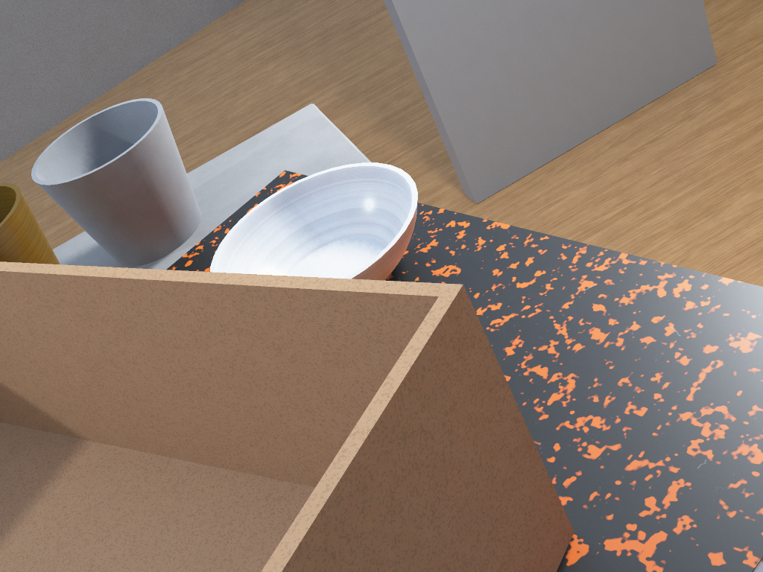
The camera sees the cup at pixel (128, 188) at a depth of 621 millimetres.
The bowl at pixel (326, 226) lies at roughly 588 millimetres from the camera.
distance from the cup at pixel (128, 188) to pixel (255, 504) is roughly 250 millimetres
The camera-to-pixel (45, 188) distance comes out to 624 millimetres.
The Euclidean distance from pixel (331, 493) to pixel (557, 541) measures 132 millimetres.
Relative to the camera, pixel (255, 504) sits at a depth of 447 millimetres.
